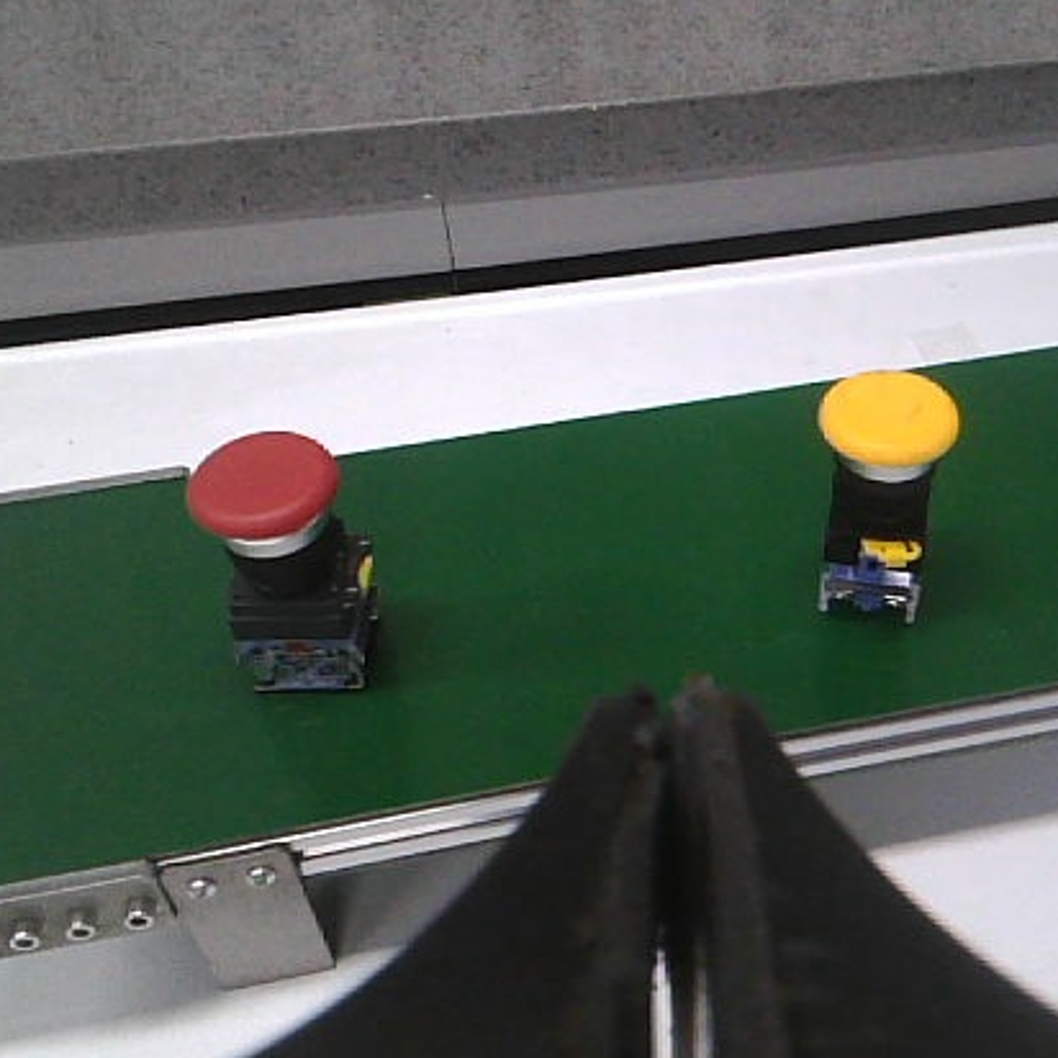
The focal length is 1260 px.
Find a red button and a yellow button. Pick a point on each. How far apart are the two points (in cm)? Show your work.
Red button: at (263, 484), depth ~ 32.8 cm
Yellow button: at (879, 417), depth ~ 34.4 cm
Difference across the image ~ 16.4 cm
Depth difference = 34.4 - 32.8 = 1.6 cm
Distance = sqrt(difference across the image**2 + depth difference**2) = sqrt(16.4**2 + 1.6**2) = 16.5 cm
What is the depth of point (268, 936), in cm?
35.9
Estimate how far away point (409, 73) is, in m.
0.583
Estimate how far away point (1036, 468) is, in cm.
42.9
